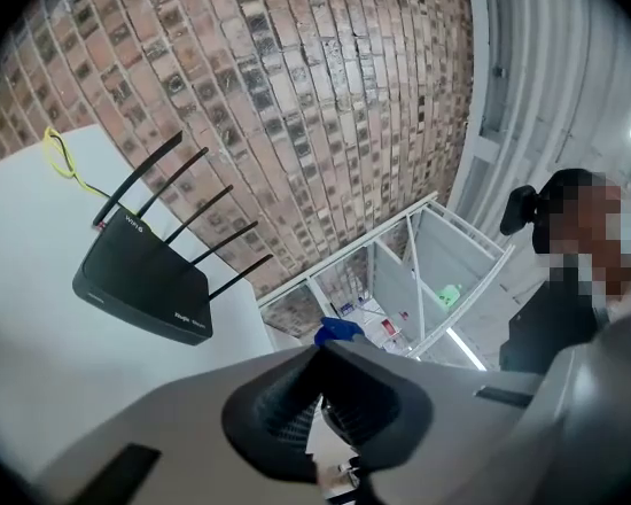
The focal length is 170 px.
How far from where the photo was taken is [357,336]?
19.4 centimetres

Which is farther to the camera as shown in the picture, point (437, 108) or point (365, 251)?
point (365, 251)

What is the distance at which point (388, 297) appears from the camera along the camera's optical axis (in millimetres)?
1271

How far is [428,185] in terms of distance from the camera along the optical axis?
99.5 cm

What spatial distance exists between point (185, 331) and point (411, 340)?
1516 millimetres

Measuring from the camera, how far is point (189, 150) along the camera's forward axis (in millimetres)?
377

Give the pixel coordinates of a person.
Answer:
(577, 273)

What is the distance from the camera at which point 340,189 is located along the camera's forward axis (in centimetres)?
70.8

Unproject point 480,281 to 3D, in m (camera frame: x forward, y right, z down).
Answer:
(0.803, 1.011, 0.180)

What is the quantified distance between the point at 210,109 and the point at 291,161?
0.946 ft

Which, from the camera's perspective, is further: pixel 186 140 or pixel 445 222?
pixel 445 222

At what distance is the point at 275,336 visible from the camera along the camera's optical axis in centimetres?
110.9

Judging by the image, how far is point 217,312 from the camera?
43.3cm

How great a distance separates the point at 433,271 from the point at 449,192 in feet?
2.298

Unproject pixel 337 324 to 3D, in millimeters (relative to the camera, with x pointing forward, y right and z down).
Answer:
(205, 28, 90)

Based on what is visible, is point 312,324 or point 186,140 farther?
point 312,324

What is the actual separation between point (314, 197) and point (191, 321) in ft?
1.915

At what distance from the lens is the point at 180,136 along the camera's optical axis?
180 millimetres
